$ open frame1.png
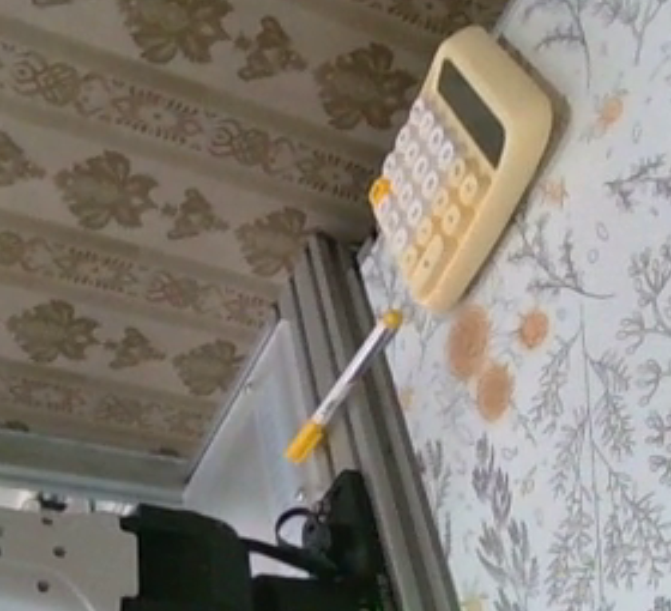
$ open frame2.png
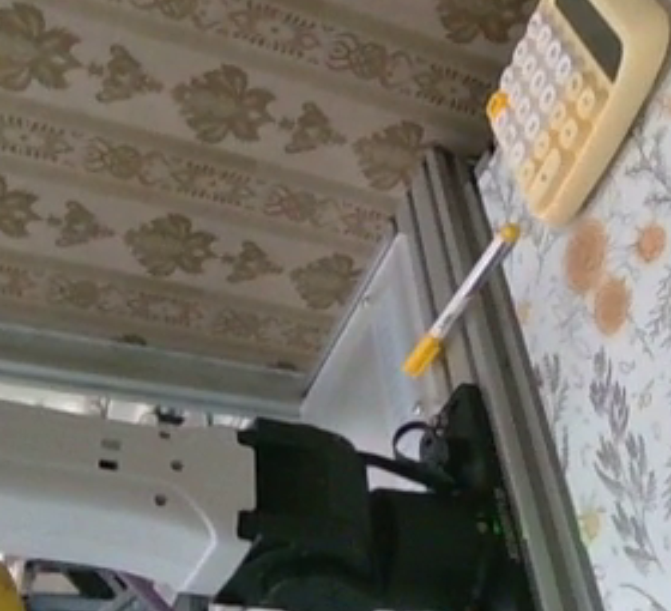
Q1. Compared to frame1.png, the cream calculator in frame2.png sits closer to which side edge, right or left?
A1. right

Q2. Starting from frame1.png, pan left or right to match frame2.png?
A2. left

